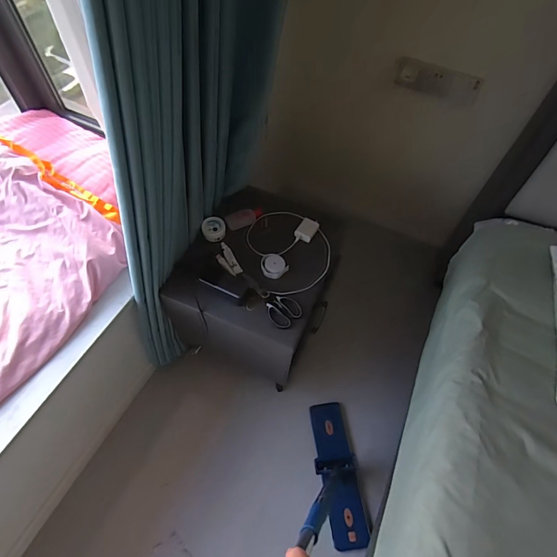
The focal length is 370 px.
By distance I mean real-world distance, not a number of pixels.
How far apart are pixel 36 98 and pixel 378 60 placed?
47.19 inches

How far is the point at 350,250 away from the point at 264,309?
2.827 ft

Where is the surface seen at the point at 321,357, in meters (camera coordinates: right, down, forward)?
(0.200, 0.367, 1.700)

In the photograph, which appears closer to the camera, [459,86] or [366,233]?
[459,86]

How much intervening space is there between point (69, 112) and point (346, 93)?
3.411 feet

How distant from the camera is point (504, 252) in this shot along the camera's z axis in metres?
1.029

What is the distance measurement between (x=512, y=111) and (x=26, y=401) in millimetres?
1482

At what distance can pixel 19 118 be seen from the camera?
1139 mm

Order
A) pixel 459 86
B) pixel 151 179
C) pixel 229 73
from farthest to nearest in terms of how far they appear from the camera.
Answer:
pixel 459 86 → pixel 229 73 → pixel 151 179

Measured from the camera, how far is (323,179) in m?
1.716

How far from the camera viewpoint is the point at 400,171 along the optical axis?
1471mm

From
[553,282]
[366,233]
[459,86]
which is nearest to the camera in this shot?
[553,282]

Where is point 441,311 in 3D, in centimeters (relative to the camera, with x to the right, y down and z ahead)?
(47.4, 9.6, 106.7)

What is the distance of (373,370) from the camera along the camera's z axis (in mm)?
1591

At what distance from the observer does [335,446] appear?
1.143 metres

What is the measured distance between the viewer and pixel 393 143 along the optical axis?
4.774ft

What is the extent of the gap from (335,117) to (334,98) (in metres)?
0.075

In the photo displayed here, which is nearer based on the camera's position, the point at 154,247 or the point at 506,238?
the point at 154,247

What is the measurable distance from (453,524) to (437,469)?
0.097 m

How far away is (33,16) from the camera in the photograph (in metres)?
1.065

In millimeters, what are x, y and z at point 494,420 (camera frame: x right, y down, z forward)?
(476, 312, 809)

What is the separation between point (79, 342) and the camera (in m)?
0.865
